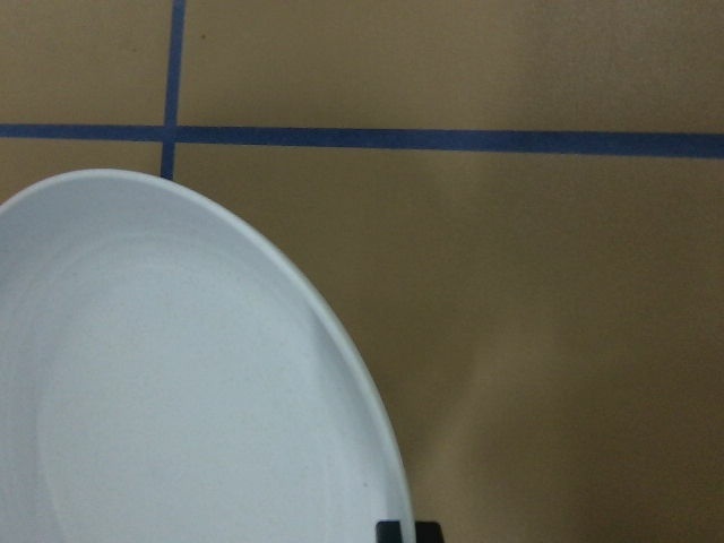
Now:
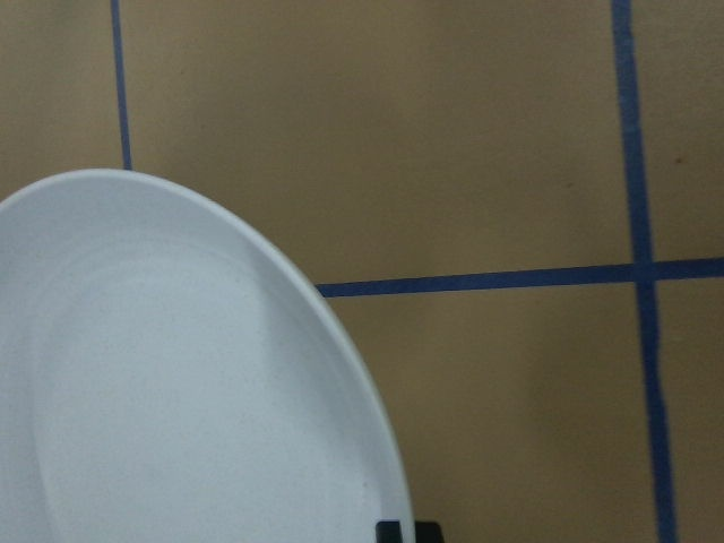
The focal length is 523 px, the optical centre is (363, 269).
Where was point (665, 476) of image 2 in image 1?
hidden
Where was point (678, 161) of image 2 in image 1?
[203, 38]
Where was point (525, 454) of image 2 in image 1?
hidden
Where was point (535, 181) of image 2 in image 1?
[113, 45]
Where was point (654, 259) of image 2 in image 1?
[177, 124]
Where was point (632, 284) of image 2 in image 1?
[161, 145]
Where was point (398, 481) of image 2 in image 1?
moved
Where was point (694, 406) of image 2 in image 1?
hidden
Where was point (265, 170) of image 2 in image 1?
out of view
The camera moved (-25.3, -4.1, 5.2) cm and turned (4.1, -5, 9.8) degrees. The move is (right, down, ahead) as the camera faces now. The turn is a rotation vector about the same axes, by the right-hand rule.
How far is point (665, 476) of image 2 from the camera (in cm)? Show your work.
Match in image 1: hidden, so can't triangulate
Depth by eye ≈ 28.1 cm
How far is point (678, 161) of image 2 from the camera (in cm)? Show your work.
Match in image 1: (203, 38)
Lens distortion: small
Corrected for the turn = (203, 38) rotated by (-4.1, 5, -9.8) degrees = (223, 111)
Shift in x = 223 - 678 = -455 px
Pixels from centre = 223 - 363 = -140 px
Depth = (focal length × move right - pixels from centre × move ahead) / shift = (523 × (-25.3) - (-140) × 5.2) / (-455) = (-13231.9 - (-728)) / (-455) = -12503.9 / (-455) = 27.5 cm
